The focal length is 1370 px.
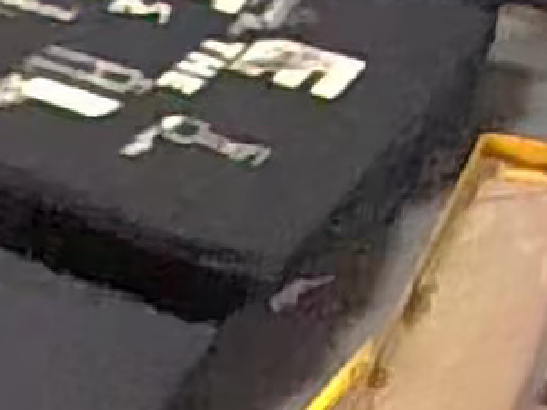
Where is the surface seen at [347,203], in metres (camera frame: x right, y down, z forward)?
(0.053, -0.001, 0.982)

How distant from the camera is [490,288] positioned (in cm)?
74.7

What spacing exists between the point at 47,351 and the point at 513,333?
1.131 ft

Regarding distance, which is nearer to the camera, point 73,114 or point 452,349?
point 452,349

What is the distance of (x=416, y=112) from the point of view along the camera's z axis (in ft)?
3.541

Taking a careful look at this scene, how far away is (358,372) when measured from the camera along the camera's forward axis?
723 mm

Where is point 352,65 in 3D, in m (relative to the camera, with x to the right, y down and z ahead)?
(0.063, -0.110, 1.090)

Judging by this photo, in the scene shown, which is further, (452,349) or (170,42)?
(170,42)

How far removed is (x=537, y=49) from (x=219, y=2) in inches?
72.18

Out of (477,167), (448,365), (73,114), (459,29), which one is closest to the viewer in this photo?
(448,365)

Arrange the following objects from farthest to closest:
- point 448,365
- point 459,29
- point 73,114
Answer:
point 459,29, point 73,114, point 448,365

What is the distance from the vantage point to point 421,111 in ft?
3.561

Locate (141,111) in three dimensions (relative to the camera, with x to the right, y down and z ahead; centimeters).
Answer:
(-10.0, -7.1, 103.1)

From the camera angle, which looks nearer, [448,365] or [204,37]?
[448,365]

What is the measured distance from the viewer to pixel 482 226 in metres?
0.817

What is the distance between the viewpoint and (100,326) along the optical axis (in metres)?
0.916

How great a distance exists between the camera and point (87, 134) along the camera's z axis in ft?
3.298

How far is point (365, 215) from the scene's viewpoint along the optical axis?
0.987 m

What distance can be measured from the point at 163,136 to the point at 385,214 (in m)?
0.172

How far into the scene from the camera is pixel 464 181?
2.916ft

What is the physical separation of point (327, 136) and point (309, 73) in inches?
2.97

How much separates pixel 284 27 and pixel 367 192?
0.199 m

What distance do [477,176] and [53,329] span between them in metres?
0.297
